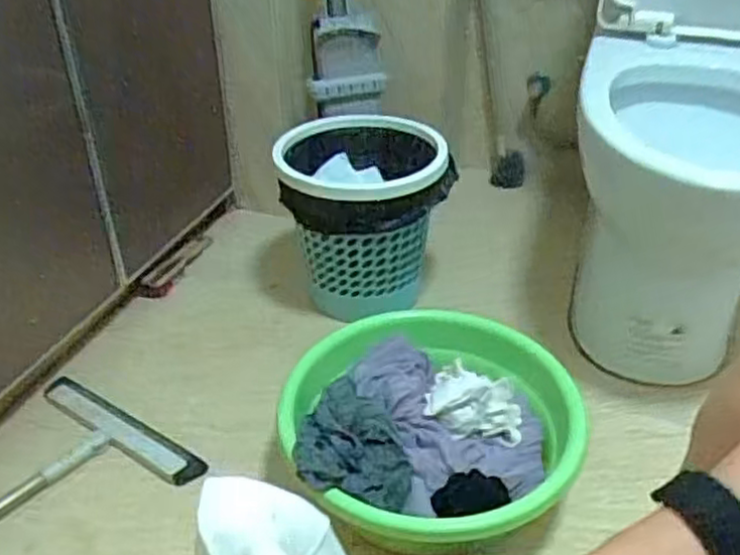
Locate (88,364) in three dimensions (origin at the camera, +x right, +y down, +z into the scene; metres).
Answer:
(-0.422, 0.130, 1.081)

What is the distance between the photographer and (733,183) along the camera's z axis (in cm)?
108.3

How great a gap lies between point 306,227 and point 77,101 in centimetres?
37.2

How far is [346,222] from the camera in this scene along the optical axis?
1046 mm

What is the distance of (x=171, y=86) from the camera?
128.6cm

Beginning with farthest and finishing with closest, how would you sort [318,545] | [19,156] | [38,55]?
[19,156], [38,55], [318,545]

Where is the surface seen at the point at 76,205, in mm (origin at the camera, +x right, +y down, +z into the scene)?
(-471, -115, 1166)

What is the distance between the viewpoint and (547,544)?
845 mm

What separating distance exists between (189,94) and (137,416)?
60.3 centimetres

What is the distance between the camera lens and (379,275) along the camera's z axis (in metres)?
1.131

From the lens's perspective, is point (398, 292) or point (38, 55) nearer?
point (38, 55)

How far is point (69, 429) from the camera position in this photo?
3.212 feet

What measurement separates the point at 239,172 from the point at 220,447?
2.338 ft

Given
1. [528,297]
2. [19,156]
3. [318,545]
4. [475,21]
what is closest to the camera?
[318,545]

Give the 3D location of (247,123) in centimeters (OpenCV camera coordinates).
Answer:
(-23.2, -29.2, 137.6)

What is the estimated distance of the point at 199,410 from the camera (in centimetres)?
102.4

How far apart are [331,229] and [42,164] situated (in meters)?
0.452

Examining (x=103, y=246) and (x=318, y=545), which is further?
(x=103, y=246)

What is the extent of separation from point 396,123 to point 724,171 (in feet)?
1.656

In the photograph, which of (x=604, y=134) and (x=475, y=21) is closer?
(x=604, y=134)

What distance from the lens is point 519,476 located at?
0.825 metres

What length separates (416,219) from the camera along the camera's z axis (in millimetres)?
1056

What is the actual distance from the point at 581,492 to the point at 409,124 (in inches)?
23.63
